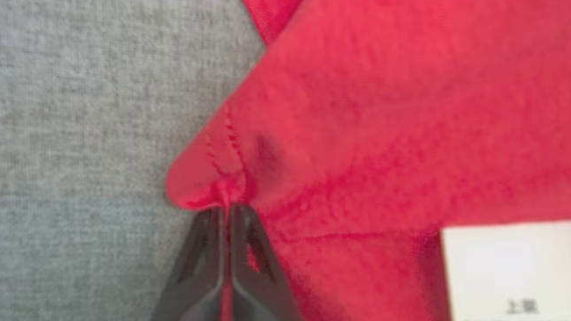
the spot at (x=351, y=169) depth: 93 millimetres
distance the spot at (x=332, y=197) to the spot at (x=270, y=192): 13 millimetres
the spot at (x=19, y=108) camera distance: 77 millimetres
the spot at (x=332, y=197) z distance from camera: 94 millimetres
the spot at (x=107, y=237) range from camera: 82 millimetres
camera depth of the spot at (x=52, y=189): 79 millimetres
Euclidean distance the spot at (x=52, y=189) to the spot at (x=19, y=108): 17 millimetres
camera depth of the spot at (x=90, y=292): 81 millimetres
